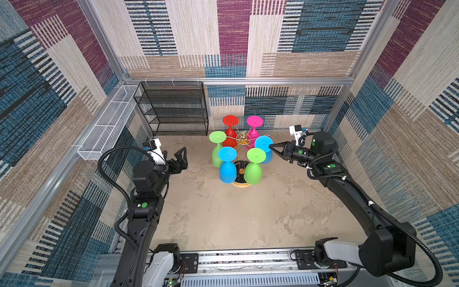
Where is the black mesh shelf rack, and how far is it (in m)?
(175, 108), 1.124 m
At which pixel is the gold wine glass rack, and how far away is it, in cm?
(240, 165), 94.3 cm
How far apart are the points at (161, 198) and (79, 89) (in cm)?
54.0
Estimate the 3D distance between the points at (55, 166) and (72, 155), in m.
0.054
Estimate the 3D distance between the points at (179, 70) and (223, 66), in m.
0.224
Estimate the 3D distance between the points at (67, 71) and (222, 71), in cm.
62.4
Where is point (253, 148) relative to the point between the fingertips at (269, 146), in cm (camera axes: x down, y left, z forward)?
0.8, 6.8, -0.1
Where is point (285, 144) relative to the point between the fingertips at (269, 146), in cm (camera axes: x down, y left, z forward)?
-0.7, -5.3, -4.4
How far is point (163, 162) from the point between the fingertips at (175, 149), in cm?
10.2
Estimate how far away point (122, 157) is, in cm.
94.3
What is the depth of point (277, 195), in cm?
93.9
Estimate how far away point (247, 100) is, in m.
1.088
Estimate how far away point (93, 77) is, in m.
0.755
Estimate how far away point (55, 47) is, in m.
0.590
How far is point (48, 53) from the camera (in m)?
0.565
